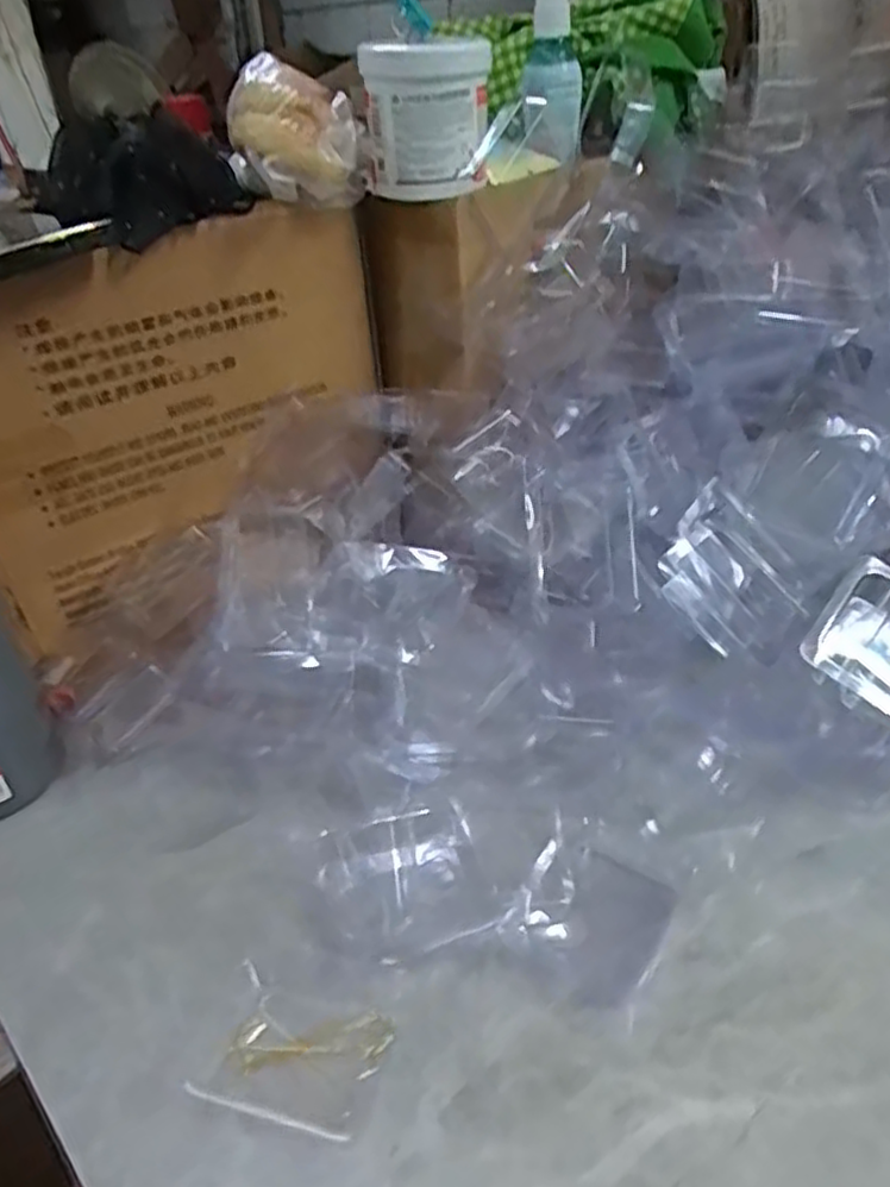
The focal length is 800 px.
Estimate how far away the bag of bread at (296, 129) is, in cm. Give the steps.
Opposite edges: (279, 59), (280, 201)
Physical size: about 8.3 cm
Apparent size = sqrt((280 - 279)^2 + (201 - 59)^2) = 142 px
Depth = focal length * physical size / apparent size = 800 * 8.3 / 142 = 46.8 cm
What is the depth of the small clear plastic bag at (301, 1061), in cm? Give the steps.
Opposite edges: (184, 1086), (351, 1137)
Physical size: about 7.4 cm
Apparent size = sqrt((351 - 184)^2 + (1137 - 1086)^2) = 175 px
Depth = focal length * physical size / apparent size = 800 * 7.4 / 175 = 33.8 cm
